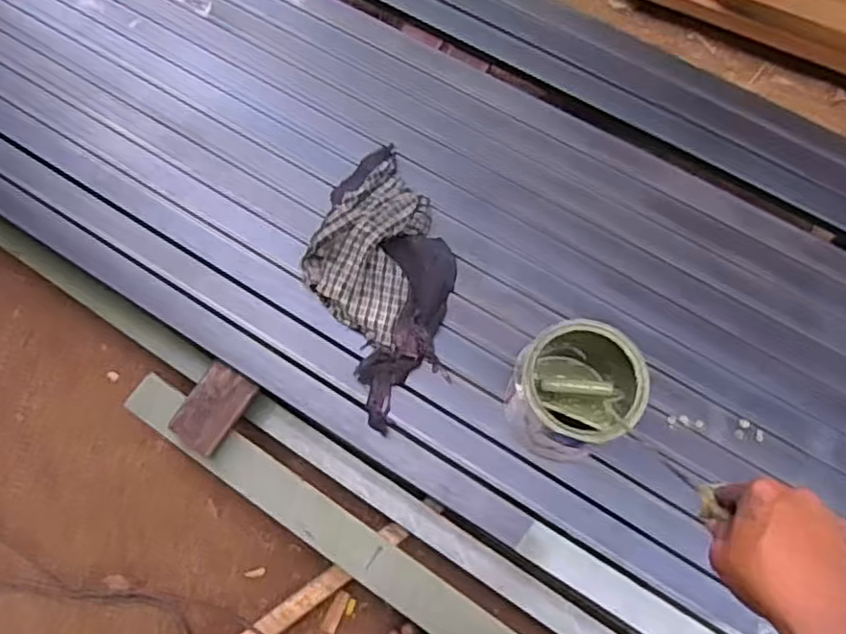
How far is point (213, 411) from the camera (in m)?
1.16
